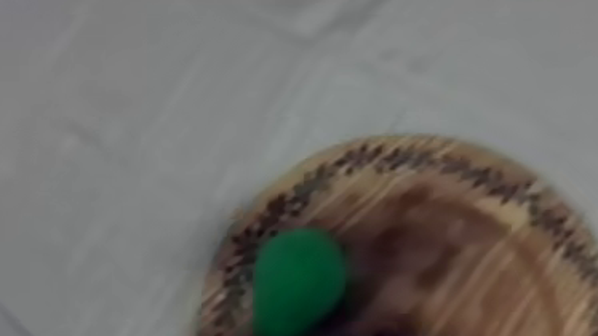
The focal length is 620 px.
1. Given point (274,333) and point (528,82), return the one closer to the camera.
point (274,333)
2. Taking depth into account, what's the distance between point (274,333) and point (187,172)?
154 mm
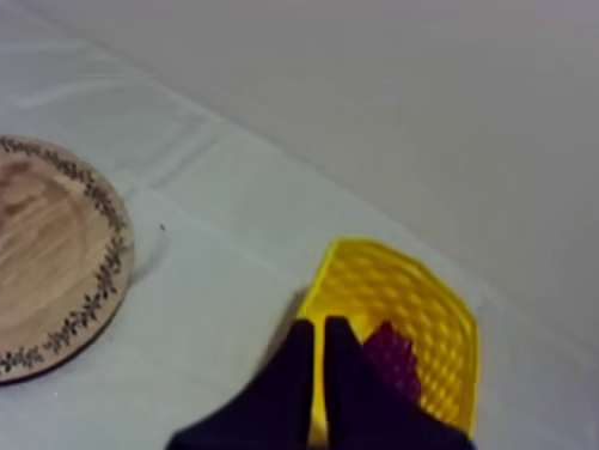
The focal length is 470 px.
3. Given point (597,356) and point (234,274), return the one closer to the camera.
point (234,274)
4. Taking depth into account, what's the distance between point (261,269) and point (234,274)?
33 mm
